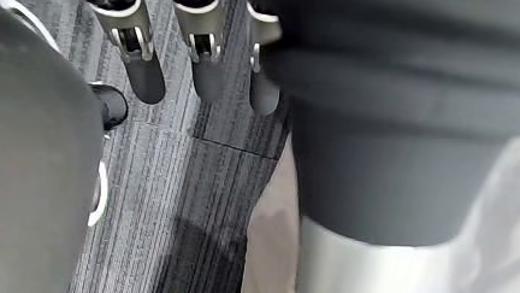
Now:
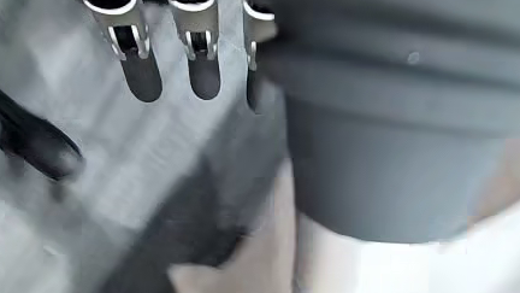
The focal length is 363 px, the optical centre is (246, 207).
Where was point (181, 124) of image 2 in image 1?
[147, 212]
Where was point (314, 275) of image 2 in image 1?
on the gripper
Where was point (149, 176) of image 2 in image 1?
[136, 267]
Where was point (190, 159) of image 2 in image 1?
[167, 238]
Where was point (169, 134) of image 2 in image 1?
[139, 224]
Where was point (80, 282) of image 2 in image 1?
out of view
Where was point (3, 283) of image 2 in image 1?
out of view
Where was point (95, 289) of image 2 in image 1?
out of view
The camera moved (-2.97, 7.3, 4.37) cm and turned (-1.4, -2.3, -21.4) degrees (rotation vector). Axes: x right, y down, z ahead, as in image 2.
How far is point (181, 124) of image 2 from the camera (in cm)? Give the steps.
In image 1: (147, 212)
Lens distortion: small
With the camera's turn undone = (147, 212) rotated by (1.4, 2.3, 21.4) degrees = (169, 170)
Shift in y = 170 - 124 = 46 px
Pixels from centre = 170 - 207 = -37 px
Depth = (focal length * move down - pixels from centre * move ahead) / shift = (363 * 7.3 - (-37) * 4.37) / 46 = (2649.9 - (-161.69)) / 46 = 2811.59 / 46 = 61.1 cm
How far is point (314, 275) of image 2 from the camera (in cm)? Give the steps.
In image 1: it moves with the camera, so can't triangulate
Depth by eye ~ 8.0 cm
